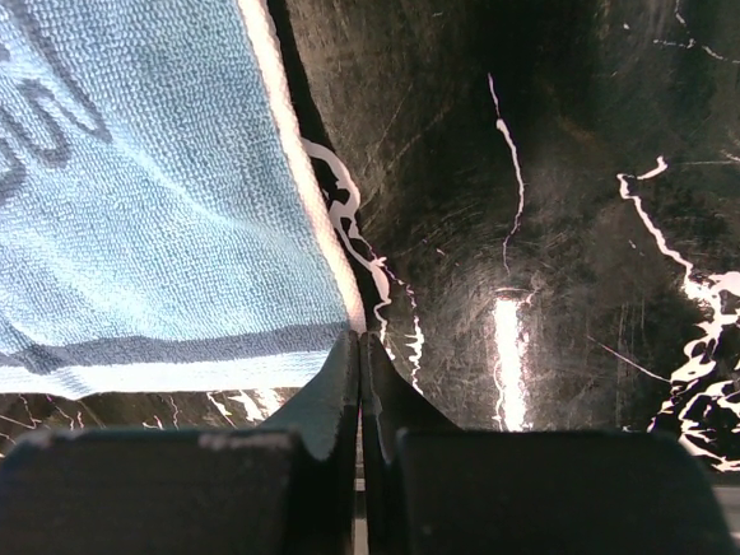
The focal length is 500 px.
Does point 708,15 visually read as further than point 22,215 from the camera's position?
No

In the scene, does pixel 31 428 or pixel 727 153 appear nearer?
pixel 727 153

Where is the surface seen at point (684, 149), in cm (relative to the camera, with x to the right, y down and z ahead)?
(7.0, -2.9, 11.1)

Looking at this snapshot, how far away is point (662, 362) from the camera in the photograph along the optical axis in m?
0.149

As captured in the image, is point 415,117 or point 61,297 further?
point 61,297

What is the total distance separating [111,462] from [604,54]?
11.2 cm

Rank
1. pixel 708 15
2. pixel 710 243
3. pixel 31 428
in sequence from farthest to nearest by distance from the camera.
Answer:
pixel 31 428 > pixel 710 243 > pixel 708 15

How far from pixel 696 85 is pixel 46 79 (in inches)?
5.69

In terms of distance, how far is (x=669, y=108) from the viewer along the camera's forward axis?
0.107 m

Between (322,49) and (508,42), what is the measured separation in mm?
40

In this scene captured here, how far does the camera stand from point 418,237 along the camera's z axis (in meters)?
0.136

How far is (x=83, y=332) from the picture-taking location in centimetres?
16.9

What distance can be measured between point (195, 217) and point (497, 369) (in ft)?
0.340

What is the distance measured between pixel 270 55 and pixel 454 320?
3.49 inches

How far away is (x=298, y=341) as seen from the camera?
0.158m

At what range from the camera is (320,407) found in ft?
0.293

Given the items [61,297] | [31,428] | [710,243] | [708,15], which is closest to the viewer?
[708,15]

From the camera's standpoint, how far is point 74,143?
0.414 feet

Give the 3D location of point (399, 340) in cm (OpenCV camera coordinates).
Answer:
(0.9, 2.0, 16.0)

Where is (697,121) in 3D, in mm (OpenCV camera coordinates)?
(71, -34, 107)

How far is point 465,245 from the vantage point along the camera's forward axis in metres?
0.135

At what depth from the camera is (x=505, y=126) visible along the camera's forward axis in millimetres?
114

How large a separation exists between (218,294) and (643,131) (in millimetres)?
120
